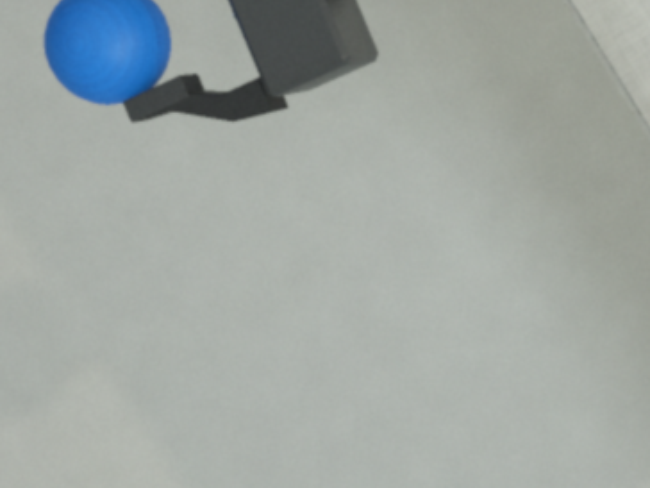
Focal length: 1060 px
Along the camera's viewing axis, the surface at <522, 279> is 5.2 feet out.
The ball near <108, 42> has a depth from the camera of 1.5 feet.
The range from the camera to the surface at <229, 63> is 5.1 feet.
